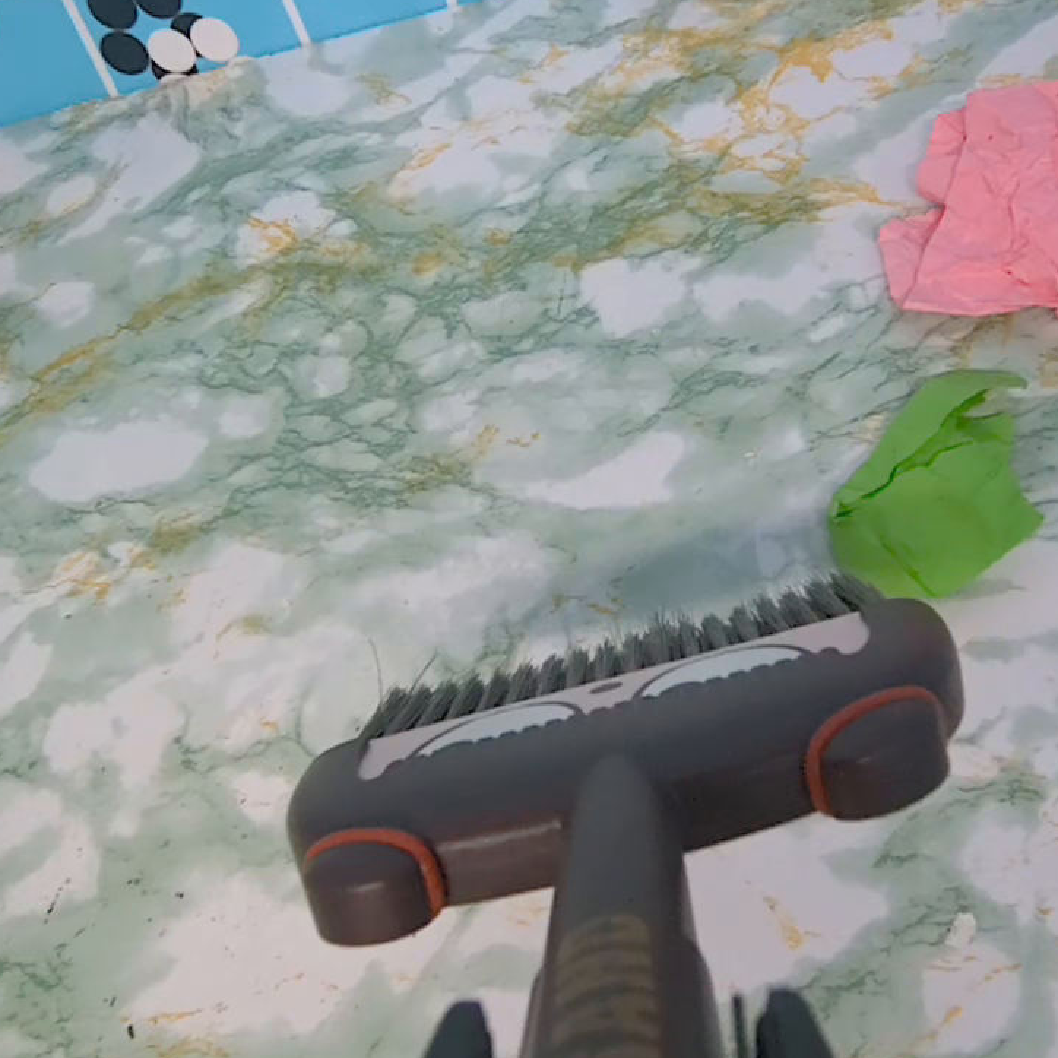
**Question:** Edge to edge, how wide is the green paper scrap @ [933, 507] in meters? Leave out the unit.
**Answer:** 0.060

**Question:** Any idea how far the green paper scrap @ [933, 507] is from the pink scrap @ [1041, 161] in meters? Leave out the unit.
**Answer:** 0.147

